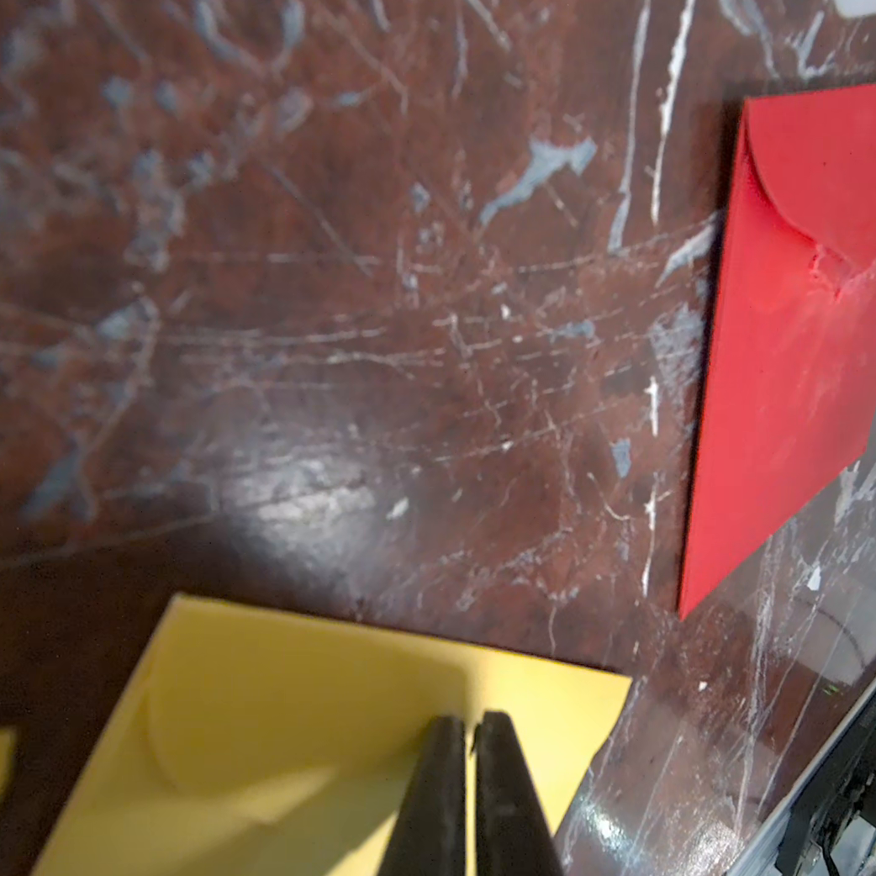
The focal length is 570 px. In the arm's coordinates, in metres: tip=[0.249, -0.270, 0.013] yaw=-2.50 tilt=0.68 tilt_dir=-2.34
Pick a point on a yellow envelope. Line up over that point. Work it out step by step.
Yellow envelope: pixel (229, 815)
Where the gripper would land: (453, 724)
Gap right in the picture ≈ -0.037 m
Gap up in the picture ≈ 0.009 m (as if seen from straight overhead; perspective puts the point's pixel below the landing spot)
Picture right, in the arm's axes = (cos(yaw), sin(yaw)) = (cos(-2.50), sin(-2.50)) = (-0.801, -0.598)
Picture up, in the arm's axes = (-sin(yaw), cos(yaw)) = (0.598, -0.801)
Move = gap right × picture right + gap up × picture up = -0.037 × (-0.801, -0.598) + 0.009 × (0.598, -0.801) = (0.035, 0.015) m
Target = tip + move = (0.249, -0.270) + (0.035, 0.015) = (0.284, -0.255) m
Length of the move = √(0.035² + 0.015²) = 0.038 m
Lined up already (within 0.02 m)? 0.038 ≥ 0.02, so no
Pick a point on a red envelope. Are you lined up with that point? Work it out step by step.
Red envelope: pixel (846, 157)
Where the gripper would land: (453, 724)
Gap right in the picture ≈ 0.098 m
Gap up in the picture ≈ 0.086 m
Picture right, in the arm's axes = (cos(yaw), sin(yaw)) = (cos(-2.50), sin(-2.50)) = (-0.801, -0.598)
Picture up, in the arm's axes = (-sin(yaw), cos(yaw)) = (0.598, -0.801)
Move = gap right × picture right + gap up × picture up = 0.098 × (-0.801, -0.598) + 0.086 × (0.598, -0.801) = (-0.027, -0.127) m
Target = tip + move = (0.249, -0.270) + (-0.027, -0.127) = (0.222, -0.397) m
Length of the move = √((-0.027)² + (-0.127)²) = 0.130 m
Lined up (within 0.02 m)? 0.130 ≥ 0.02, so no
